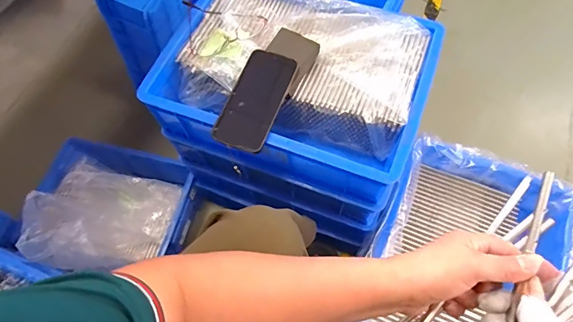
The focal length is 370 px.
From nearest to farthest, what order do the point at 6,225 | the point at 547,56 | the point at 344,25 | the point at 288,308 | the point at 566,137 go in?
the point at 288,308 < the point at 344,25 < the point at 6,225 < the point at 566,137 < the point at 547,56

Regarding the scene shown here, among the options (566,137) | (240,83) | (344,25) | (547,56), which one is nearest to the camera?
(240,83)

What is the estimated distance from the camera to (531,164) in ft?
3.002

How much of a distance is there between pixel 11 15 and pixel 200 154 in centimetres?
87.4

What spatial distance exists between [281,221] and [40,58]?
1153 millimetres

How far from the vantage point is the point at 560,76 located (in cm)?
104.6

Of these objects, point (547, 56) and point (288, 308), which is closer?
point (288, 308)

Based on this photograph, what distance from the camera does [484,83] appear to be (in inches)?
42.22

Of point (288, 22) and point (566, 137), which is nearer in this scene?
point (288, 22)

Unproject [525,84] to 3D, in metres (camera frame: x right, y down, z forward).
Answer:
(0.670, -0.212, 1.053)

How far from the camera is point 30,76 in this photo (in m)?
1.173

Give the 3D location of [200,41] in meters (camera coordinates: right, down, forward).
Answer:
(-0.144, -0.199, 0.623)

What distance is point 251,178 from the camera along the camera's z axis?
2.377ft

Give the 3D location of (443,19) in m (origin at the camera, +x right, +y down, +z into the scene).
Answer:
(0.485, -0.437, 1.168)

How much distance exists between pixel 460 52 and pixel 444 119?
0.241 metres

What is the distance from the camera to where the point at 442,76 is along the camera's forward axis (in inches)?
42.72

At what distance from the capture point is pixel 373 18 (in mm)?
589

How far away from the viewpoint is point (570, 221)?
0.652 meters

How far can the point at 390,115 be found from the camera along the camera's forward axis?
1.776ft

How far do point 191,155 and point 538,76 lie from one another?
979 millimetres

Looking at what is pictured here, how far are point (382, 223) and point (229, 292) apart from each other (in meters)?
0.413

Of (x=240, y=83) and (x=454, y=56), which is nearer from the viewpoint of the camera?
(x=240, y=83)

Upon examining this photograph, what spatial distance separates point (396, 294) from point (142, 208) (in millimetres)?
636
